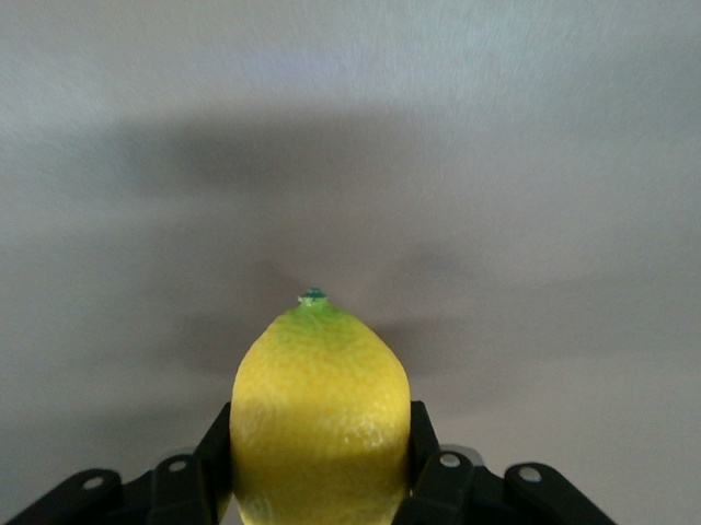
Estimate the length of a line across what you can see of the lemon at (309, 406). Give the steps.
True size ≈ 5.5 cm
Endpoints: (231, 406), (409, 406)
Apparent size = 409 − 231 = 178 px
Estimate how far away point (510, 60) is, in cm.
15.5
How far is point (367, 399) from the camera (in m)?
0.123
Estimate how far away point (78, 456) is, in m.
0.229
